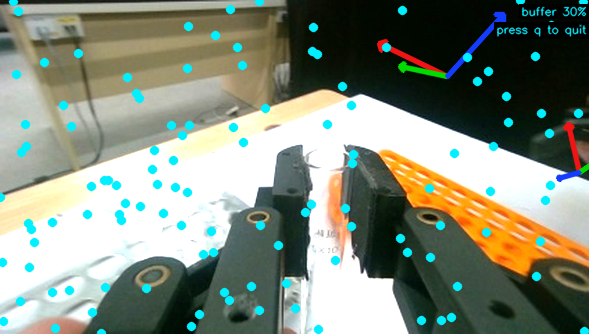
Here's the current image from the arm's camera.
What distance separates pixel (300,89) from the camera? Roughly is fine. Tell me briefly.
It's 63 inches away.
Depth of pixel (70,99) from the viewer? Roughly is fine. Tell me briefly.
Approximately 51 inches.
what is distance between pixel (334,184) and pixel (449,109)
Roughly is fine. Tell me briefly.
Somewhere around 48 inches.
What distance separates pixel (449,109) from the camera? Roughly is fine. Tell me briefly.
45 inches.
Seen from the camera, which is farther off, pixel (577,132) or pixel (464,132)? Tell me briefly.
The more distant is pixel (464,132).
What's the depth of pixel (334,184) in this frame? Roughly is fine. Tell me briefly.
Close to 4 inches.
